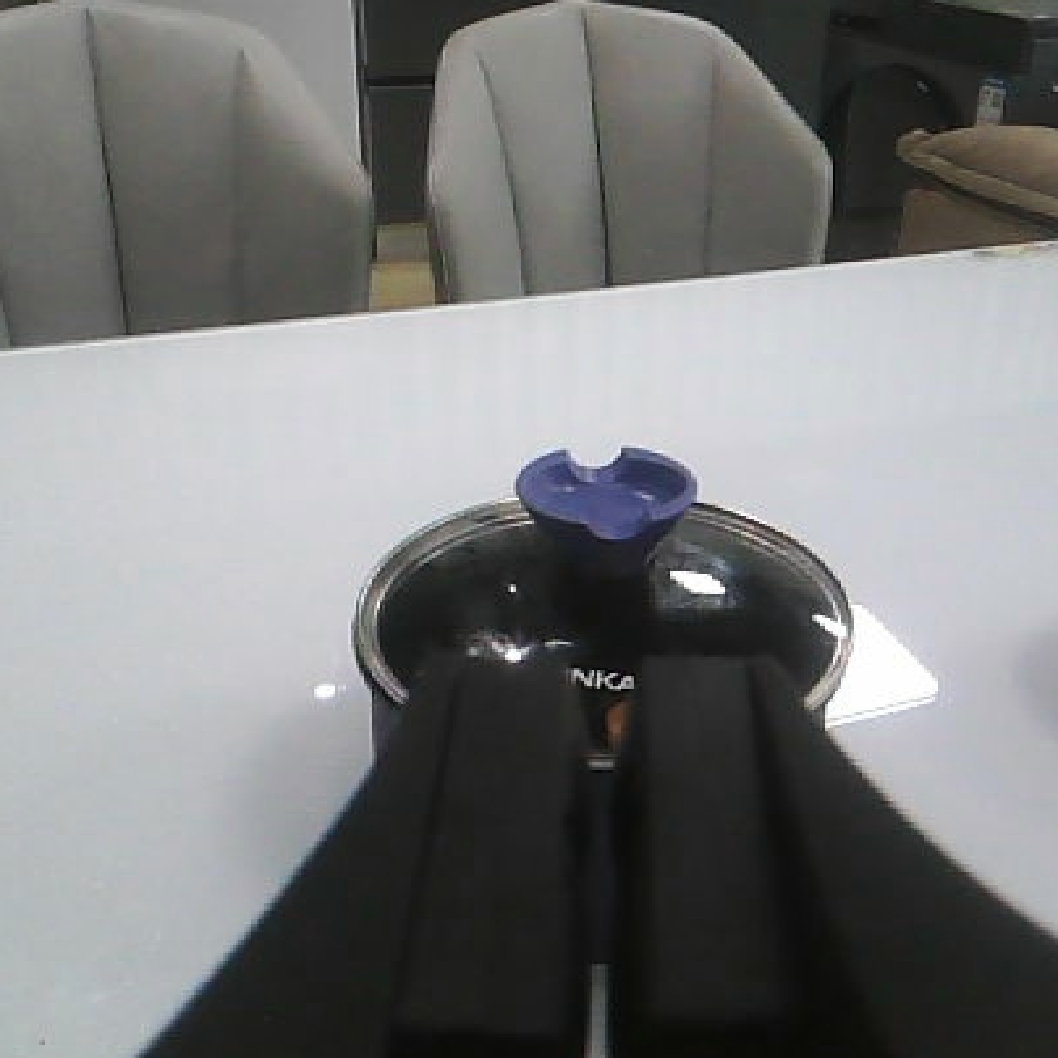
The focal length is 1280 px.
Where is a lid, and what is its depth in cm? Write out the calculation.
Position in the image: (485, 585)
Edge pixels: (354, 629), (849, 636)
Size in pixels = √((849 − 354)² + (636 − 629)²) = 495 px
Physical size ≈ 16.5 cm
Depth = focal length × physical size / size in pixels = 1280 × 16.5 / 495 = 42.7 cm
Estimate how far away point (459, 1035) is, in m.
0.067
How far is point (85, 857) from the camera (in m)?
0.456
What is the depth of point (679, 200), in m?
1.489
